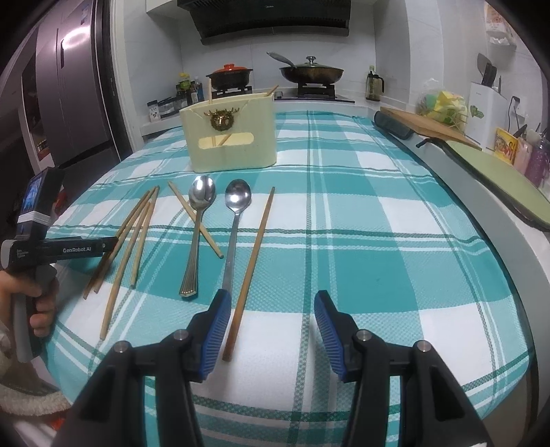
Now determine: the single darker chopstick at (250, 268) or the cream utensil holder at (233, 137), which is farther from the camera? The cream utensil holder is more distant.
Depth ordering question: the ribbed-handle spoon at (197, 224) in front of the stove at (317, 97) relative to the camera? yes
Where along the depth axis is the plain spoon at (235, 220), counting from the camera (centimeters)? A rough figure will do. Close to 24 cm.
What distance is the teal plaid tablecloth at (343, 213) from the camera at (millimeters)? I'd estimate 238 mm.
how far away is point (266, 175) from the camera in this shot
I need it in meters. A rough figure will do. Maybe 0.32 m.
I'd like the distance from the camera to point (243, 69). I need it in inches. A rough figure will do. Estimated at 31 in.
